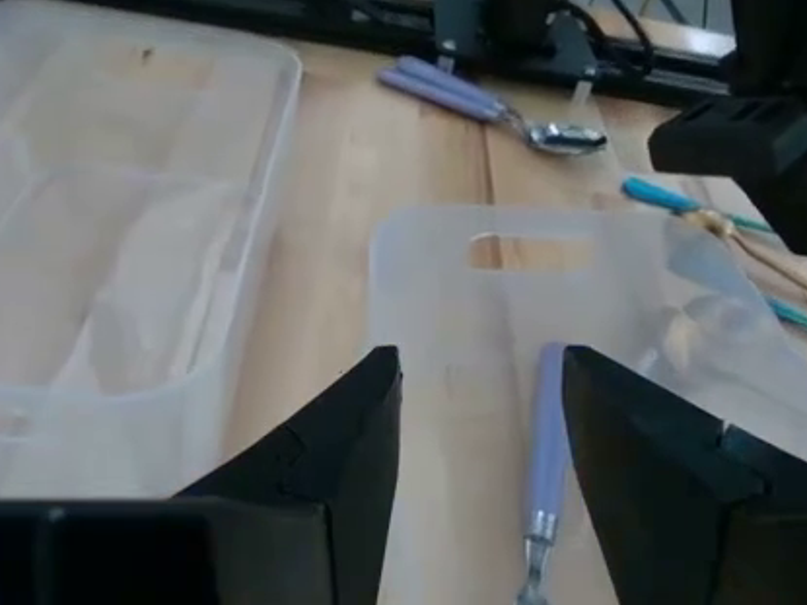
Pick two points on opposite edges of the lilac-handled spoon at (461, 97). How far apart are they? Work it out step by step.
Real size ≈ 16.1 cm
Opposite edges: (388, 68), (594, 151)
Size in pixels = sqrt((594 - 388)^2 + (151 - 68)^2) = 222 px
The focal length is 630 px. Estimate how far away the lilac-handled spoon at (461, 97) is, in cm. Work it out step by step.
Distance = focal length * real size / size in pixels = 630 * 16.1 / 222 = 45.7 cm
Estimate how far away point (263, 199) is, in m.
0.330
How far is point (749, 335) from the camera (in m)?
0.343
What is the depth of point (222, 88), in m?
0.417
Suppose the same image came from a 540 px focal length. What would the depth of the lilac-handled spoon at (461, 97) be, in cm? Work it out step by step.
Distance = focal length * real size / size in pixels = 540 * 16.1 / 222 = 39.2 cm
